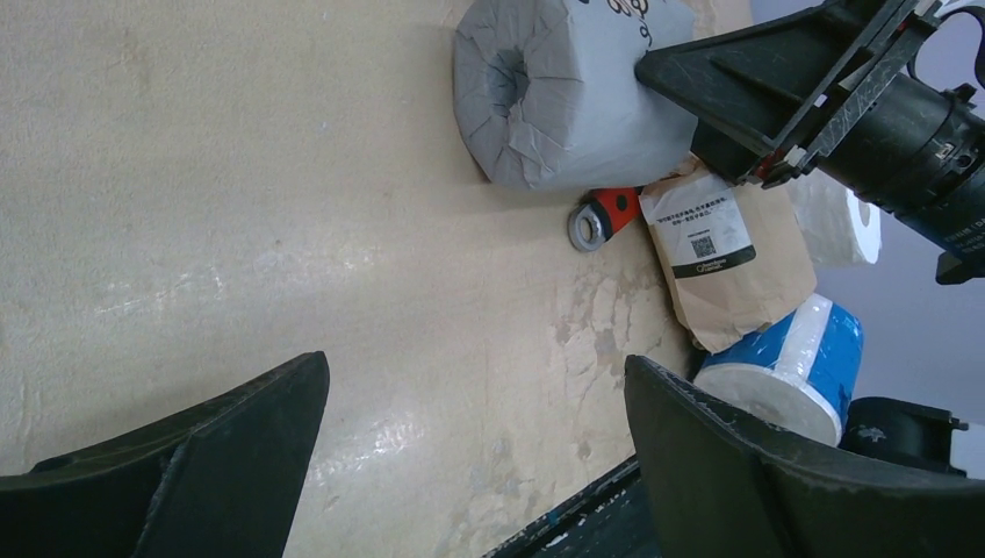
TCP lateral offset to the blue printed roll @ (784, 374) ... Right: 21.1 cm
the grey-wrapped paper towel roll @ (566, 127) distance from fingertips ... 14.0 cm
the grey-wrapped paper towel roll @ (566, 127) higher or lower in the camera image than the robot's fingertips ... Higher
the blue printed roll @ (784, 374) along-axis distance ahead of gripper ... 10.7 cm
